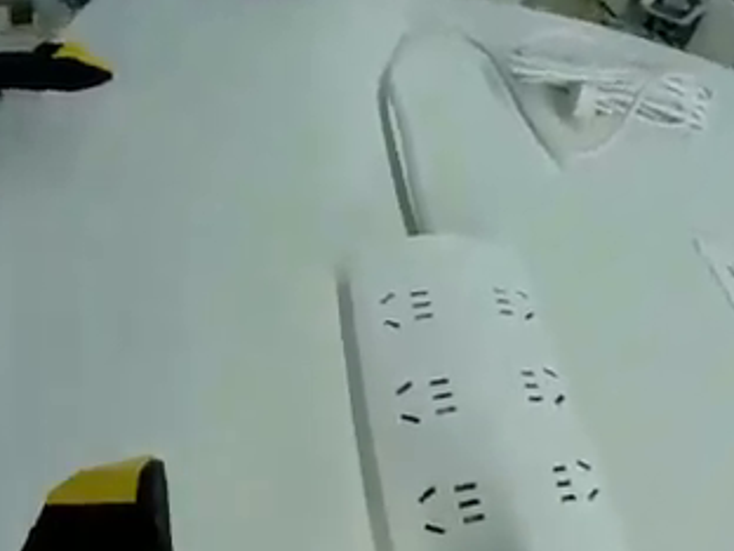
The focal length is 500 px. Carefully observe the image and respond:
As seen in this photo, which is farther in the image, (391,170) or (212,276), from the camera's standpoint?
(391,170)

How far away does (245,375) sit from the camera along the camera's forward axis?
218 millimetres

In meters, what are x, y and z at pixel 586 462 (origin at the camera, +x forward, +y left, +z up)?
(0.179, -0.087, -0.078)

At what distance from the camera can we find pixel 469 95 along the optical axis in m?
0.398

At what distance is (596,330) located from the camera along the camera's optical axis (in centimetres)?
25.4

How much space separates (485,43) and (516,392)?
1.369 ft

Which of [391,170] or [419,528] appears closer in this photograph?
[419,528]

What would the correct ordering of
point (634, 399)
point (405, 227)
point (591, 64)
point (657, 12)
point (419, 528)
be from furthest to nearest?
point (657, 12) → point (591, 64) → point (405, 227) → point (634, 399) → point (419, 528)

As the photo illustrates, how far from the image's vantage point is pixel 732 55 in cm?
181.2

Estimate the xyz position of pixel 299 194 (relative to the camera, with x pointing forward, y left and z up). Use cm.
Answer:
(29.5, 4.1, 4.8)

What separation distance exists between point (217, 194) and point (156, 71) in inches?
6.70

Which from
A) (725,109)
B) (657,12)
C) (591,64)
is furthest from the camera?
(657,12)

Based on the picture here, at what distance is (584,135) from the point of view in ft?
1.266

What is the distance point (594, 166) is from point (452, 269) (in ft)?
0.671

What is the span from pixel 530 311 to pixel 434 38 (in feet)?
1.162

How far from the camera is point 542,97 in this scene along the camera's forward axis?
0.414m

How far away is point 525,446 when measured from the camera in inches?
6.94

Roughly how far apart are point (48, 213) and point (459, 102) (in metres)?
0.319

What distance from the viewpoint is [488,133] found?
36.2 cm

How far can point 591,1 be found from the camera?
284.3cm

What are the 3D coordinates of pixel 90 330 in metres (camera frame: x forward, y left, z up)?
(0.219, 0.139, -0.028)

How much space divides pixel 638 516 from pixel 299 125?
31.5 centimetres

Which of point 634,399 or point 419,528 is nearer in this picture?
point 419,528
